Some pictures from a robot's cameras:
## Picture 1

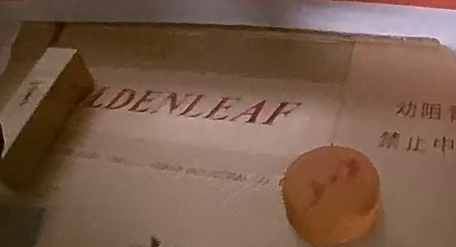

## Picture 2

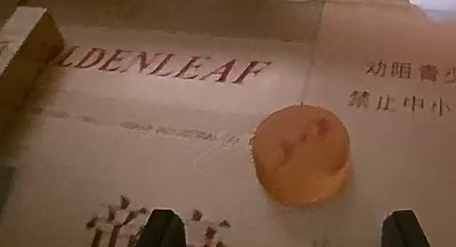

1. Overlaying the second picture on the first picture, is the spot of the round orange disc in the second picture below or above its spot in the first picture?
Above.
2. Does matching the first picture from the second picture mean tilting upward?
Yes.
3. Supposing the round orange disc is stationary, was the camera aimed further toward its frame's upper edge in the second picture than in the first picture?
No.
